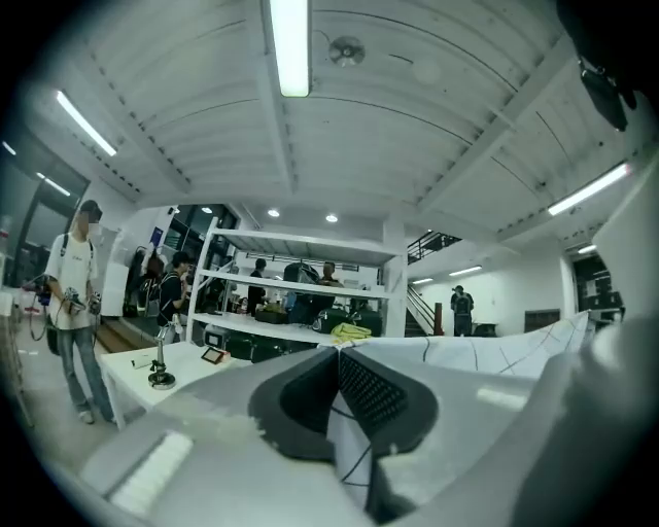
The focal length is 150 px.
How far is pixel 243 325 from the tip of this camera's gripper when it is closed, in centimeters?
138.2

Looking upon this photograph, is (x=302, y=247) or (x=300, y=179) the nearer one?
(x=302, y=247)

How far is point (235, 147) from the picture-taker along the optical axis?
53.72 inches

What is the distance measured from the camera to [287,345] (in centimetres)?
132.2

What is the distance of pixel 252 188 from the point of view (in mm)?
1992

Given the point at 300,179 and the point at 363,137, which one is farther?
the point at 300,179

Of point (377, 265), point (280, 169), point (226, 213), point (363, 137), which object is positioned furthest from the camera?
point (226, 213)

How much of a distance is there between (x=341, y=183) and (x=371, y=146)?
677 mm

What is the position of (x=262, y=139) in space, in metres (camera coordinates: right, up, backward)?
(-0.784, 1.394, -1.293)

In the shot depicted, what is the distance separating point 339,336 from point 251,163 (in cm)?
223.9

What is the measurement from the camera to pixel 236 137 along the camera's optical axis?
122.9cm

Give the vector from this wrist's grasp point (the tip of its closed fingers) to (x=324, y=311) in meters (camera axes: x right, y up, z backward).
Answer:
(-0.101, -0.340, -1.282)

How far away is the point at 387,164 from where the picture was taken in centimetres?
150.9

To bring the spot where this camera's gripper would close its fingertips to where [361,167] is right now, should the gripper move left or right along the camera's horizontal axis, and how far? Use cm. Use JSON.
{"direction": "right", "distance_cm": 30.7}

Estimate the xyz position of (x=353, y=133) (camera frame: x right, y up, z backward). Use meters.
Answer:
(0.179, 1.303, -1.206)

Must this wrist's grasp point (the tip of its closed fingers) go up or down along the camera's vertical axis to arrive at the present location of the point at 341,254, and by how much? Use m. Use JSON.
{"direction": "up", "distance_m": 0.202}

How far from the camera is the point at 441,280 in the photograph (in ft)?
16.958

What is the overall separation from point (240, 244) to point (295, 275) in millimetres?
790

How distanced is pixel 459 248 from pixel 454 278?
1.782 meters

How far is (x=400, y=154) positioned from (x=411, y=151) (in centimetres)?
12.3

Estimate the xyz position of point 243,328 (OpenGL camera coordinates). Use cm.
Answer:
(-77.2, -51.0, -115.3)

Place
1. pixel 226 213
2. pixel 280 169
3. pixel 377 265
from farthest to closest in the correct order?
pixel 226 213 > pixel 377 265 > pixel 280 169

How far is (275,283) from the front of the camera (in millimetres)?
1274

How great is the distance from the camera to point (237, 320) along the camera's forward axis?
1314mm

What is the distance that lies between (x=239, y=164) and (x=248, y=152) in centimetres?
27.5

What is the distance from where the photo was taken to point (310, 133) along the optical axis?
48.81 inches

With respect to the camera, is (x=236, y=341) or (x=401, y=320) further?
(x=401, y=320)
